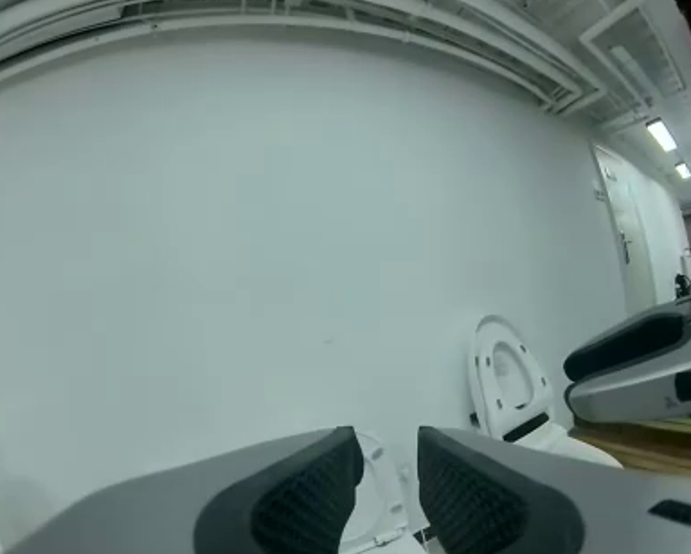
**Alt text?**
Gripper facing toilet seats by a white wall

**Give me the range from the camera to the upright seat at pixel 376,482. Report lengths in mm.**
704

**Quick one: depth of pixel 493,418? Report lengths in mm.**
889

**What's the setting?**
It is an indoor space with a bare white wall and exposed pipes along the ceiling.

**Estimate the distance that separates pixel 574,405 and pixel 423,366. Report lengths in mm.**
1015

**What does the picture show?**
A wide-angle view past gripper jaws shows white toilet seats against a plain white wall, with pipes overhead and a door off to the right.

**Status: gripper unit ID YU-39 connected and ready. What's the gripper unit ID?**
The gripper unit ID is YU-39.

